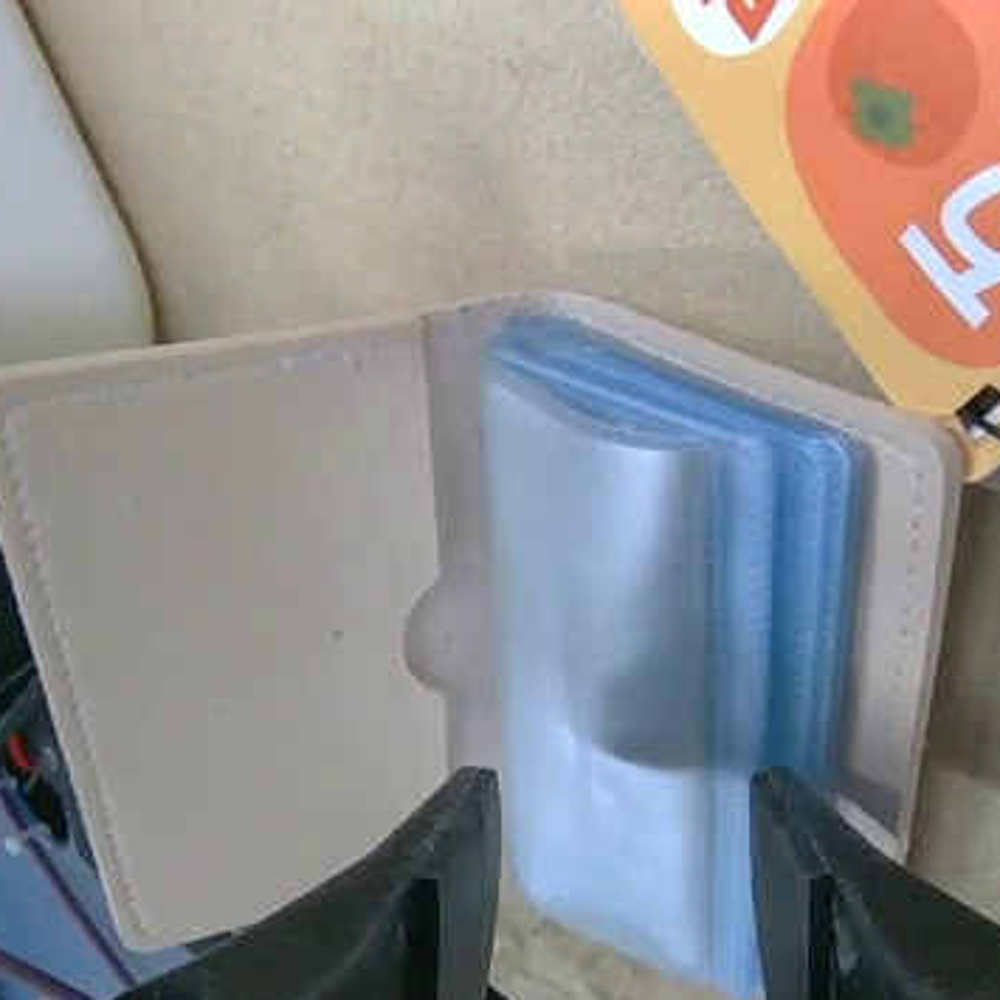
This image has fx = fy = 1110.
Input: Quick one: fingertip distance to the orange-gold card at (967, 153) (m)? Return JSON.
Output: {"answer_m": 0.086}
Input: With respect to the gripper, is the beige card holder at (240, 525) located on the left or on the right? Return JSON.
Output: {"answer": "left"}
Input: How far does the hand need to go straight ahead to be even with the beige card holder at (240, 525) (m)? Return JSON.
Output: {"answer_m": 0.033}
